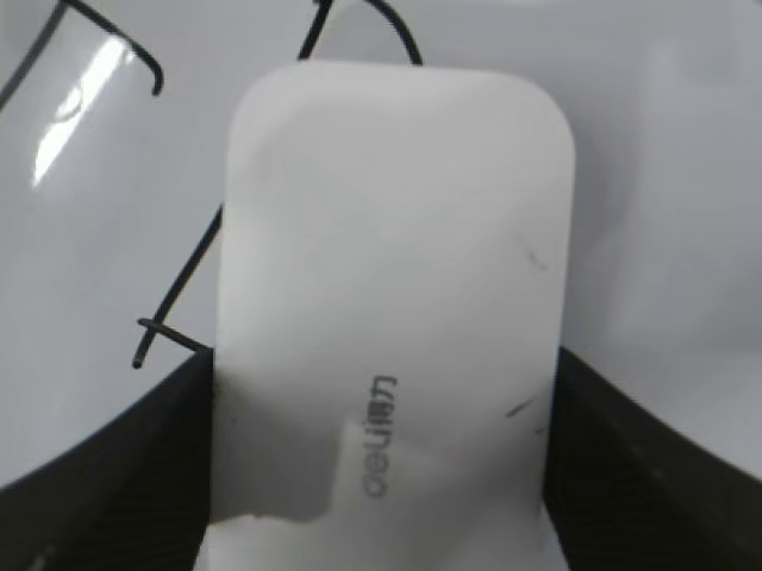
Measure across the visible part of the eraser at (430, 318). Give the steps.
Actual span ~ 6.0 cm
Edges: (218, 314), (561, 322)
Span in pixels = sqrt((561 - 218)**2 + (322 - 314)**2) = 343 px
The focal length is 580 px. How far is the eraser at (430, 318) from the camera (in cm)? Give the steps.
Distance = focal length * actual span / span in pixels = 580 * 6.0 / 343 = 10.1 cm
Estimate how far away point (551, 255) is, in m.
0.101
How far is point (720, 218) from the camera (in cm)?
13.7
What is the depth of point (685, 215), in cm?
13.7
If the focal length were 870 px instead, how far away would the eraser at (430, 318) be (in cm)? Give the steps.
Distance = focal length * actual span / span in pixels = 870 * 6.0 / 343 = 15.2 cm
